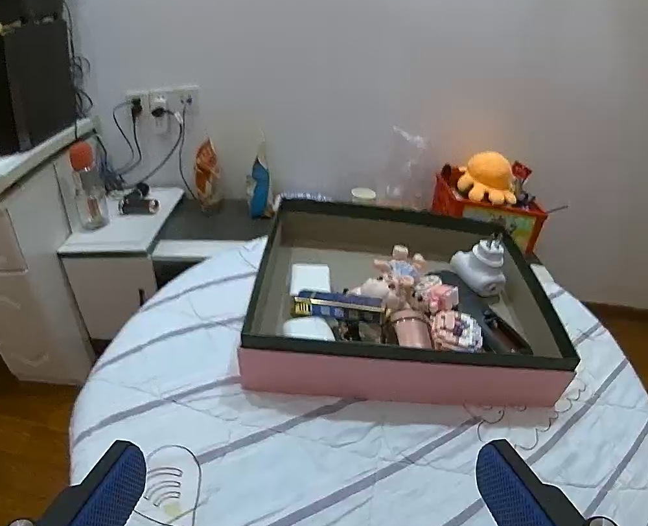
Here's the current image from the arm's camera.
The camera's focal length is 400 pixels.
### Depth comparison between the white power bank @ 310,278 and the copper cup @ 411,329: which is farther?
The white power bank.

### depth of the spot at 446,157
~49.4 inches.

### For my depth test, please say which of the white plug adapter @ 479,271 and the spot at 185,415 is the farther object.
The white plug adapter @ 479,271.

### What depth does the camera see the blue carton @ 335,308 at?
~13.7 inches.

### Which is further into the scene, the spot at 160,320 or the spot at 348,89?
The spot at 348,89.

### Say the depth of the spot at 302,191.
~52.3 inches.

### Report the depth value at the spot at 368,394.
~11.9 inches.

